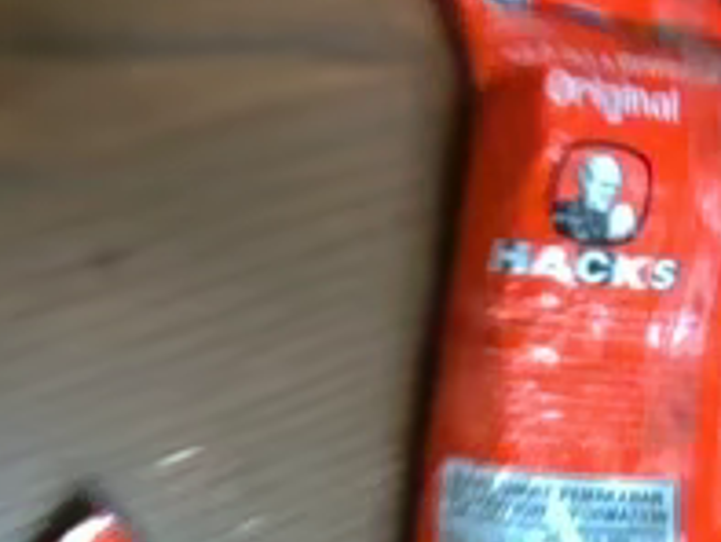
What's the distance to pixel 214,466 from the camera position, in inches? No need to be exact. 8 in
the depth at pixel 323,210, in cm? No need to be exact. 21 cm
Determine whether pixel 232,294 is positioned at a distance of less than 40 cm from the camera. yes
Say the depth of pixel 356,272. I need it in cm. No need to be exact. 22 cm
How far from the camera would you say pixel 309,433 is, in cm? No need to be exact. 21 cm
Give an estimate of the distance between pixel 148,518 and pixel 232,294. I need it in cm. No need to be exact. 4 cm
